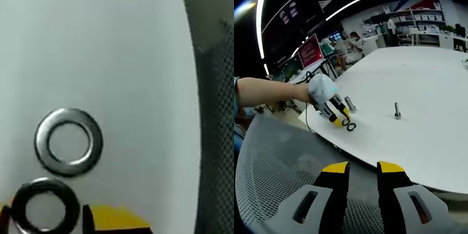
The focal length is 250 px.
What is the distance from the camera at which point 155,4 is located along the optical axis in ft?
0.530

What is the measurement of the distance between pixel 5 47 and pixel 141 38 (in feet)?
0.276

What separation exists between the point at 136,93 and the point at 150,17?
5.5cm

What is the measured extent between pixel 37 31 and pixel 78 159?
7.8cm

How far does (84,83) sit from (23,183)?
0.213 feet

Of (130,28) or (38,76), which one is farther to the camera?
(130,28)

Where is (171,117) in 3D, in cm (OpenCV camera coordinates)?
(3.4, 0.1, 15.1)

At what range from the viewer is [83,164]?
13.1cm

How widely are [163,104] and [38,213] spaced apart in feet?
0.310

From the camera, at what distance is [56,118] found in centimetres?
13.1

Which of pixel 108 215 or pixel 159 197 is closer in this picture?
pixel 108 215

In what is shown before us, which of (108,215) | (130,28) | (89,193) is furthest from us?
(130,28)

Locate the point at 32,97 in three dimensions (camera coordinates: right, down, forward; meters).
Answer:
(-0.046, -0.010, 0.130)

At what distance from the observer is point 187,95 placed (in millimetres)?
157

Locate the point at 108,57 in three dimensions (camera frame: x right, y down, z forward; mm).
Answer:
(-5, -35, 146)

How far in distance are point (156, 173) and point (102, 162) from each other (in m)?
0.034

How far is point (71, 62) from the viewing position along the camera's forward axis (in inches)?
5.47

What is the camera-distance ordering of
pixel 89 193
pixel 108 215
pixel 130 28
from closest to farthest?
pixel 108 215 < pixel 89 193 < pixel 130 28

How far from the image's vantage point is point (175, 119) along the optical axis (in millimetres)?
152

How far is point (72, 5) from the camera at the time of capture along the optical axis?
145mm

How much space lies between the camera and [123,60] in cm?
14.8

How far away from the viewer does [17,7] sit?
135 mm

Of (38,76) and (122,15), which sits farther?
(122,15)
